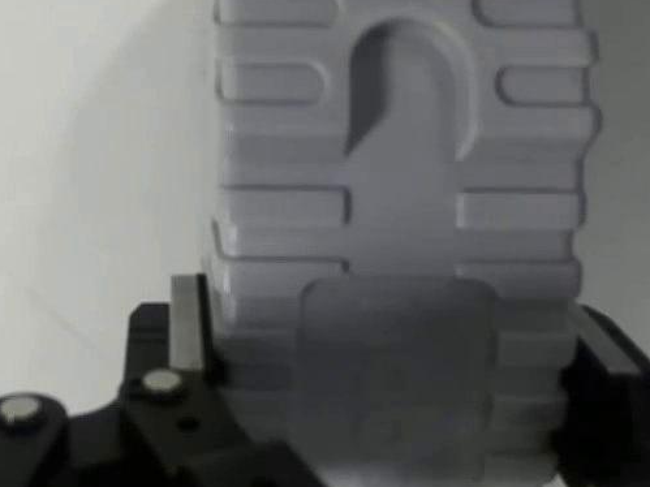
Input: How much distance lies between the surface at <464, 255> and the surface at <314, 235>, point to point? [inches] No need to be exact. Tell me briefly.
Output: Measured in 3D, the distance from the surface at <464, 255> to the surface at <314, 235> is 1 inch.
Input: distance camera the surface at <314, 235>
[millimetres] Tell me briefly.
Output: The z-distance from the camera to the surface at <314, 235> is 137 millimetres.
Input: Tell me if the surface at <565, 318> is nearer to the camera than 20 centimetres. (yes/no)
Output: yes
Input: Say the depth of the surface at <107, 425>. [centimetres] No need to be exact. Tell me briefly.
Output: Measured from the camera, the surface at <107, 425> is 12 centimetres away.
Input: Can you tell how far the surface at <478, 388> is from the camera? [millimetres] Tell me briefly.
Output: The z-distance from the camera to the surface at <478, 388> is 147 millimetres.
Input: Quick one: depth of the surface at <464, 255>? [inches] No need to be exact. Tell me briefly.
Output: In this image, the depth of the surface at <464, 255> is roughly 6 inches.
